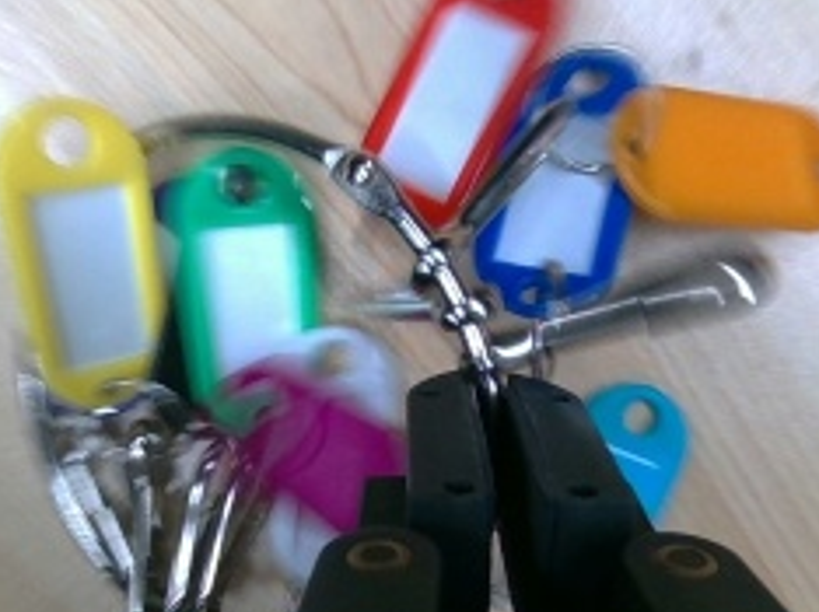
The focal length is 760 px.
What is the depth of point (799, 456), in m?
0.143
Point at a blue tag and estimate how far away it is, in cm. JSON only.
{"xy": [547, 246], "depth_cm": 12.9}
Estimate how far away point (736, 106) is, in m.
0.123
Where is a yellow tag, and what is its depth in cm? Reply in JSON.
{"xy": [68, 155], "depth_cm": 11.1}
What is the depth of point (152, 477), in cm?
13.2
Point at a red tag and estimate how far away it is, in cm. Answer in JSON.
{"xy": [449, 106], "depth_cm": 12.2}
